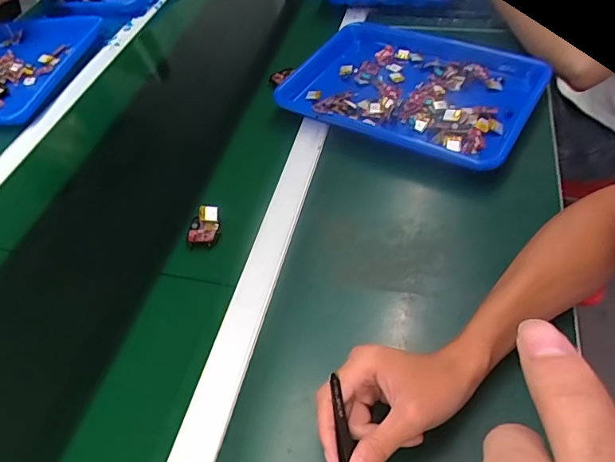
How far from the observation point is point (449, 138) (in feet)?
1.974

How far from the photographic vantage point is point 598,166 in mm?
887

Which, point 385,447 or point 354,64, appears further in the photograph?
point 354,64

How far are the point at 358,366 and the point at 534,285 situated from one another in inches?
7.18

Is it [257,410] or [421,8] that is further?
[421,8]

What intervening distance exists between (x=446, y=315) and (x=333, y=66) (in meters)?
0.481

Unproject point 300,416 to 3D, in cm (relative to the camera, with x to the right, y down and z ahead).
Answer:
(-0.6, 16.7, 42.8)

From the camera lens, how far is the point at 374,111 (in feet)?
2.184

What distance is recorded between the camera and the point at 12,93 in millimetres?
838

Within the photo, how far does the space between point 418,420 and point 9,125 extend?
0.747 metres

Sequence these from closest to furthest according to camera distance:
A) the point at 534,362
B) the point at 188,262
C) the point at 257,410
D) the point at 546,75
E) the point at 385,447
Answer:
1. the point at 534,362
2. the point at 385,447
3. the point at 257,410
4. the point at 188,262
5. the point at 546,75

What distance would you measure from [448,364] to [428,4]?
700mm

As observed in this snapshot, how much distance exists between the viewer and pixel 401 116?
657 millimetres

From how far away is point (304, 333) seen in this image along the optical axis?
0.466m

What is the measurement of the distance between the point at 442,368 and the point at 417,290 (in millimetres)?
130

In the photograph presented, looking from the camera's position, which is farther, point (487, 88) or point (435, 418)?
point (487, 88)

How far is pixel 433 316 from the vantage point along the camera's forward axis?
477 millimetres

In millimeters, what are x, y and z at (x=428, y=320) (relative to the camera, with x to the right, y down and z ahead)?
(121, 89, 474)

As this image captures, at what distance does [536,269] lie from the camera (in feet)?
1.415

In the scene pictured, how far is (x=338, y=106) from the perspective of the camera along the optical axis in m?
0.664

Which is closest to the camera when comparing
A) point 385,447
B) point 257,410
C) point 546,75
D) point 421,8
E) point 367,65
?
point 385,447

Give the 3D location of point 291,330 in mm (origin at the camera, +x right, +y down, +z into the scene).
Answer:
(-15, 98, 467)

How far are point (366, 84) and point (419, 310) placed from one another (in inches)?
14.98
